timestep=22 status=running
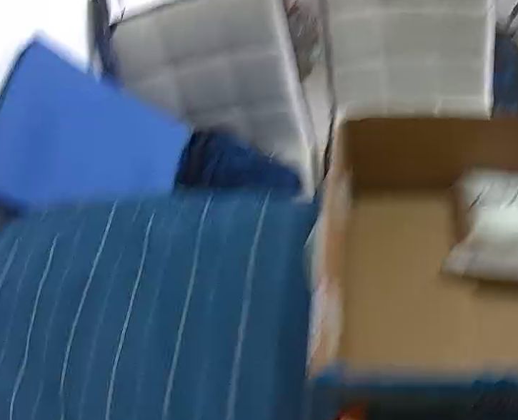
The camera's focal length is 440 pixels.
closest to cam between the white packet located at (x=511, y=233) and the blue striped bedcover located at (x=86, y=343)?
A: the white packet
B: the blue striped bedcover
A
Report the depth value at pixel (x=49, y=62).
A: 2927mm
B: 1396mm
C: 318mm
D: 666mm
D
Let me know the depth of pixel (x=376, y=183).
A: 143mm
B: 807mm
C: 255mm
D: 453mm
D
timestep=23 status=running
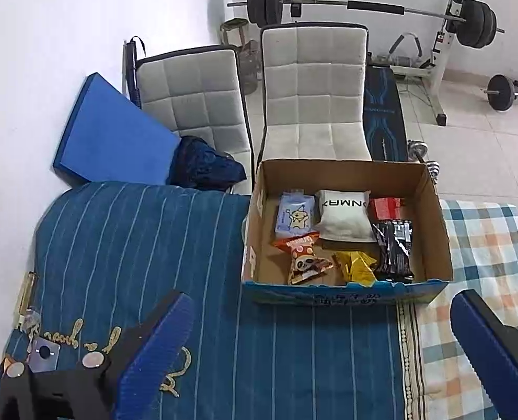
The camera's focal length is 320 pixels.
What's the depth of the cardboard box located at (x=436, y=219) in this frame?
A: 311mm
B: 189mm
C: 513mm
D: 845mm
C
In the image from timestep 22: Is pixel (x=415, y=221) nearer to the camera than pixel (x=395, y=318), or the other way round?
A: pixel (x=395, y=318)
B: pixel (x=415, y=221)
A
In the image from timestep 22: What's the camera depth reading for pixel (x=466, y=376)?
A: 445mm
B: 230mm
B
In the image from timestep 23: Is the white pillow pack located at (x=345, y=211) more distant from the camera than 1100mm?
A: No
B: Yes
A
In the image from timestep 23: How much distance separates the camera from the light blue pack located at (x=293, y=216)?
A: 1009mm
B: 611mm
B
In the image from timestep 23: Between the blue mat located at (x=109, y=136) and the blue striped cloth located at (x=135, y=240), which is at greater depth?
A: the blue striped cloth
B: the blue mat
B
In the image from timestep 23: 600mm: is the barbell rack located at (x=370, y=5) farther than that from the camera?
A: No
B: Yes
B
